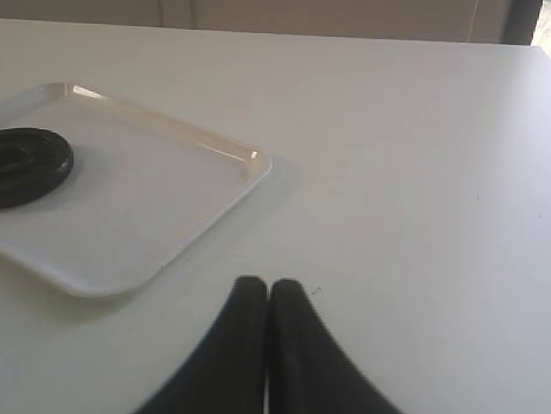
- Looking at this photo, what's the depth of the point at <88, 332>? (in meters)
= 0.314
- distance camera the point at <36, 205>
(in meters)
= 0.396
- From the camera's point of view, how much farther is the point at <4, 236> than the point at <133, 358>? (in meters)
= 0.073
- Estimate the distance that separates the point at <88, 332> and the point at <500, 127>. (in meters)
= 0.349
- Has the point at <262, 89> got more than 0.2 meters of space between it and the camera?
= yes
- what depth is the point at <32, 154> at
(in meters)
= 0.418
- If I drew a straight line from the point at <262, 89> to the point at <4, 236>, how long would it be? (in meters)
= 0.265
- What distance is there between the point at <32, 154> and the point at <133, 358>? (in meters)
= 0.193
